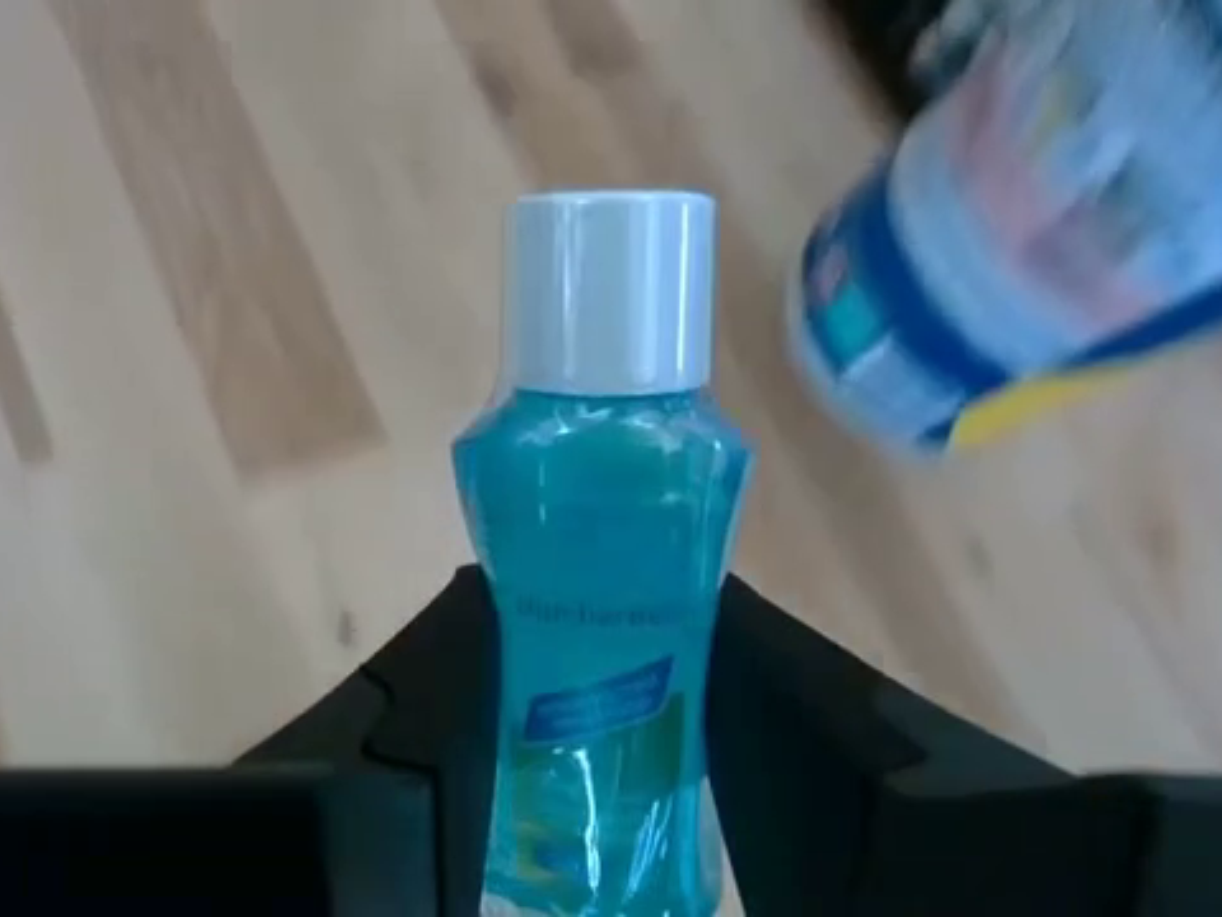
The white cap at column 612, row 276 and the teal mouthwash bottle at column 584, row 648 sit about 4.0 centimeters from each other.
The distance between the lens and the white cap is 8.6 centimeters.
The teal mouthwash bottle has a depth from the camera of 8.9 centimeters.
To grasp the white cap, the gripper must open about 2.3 centimeters.
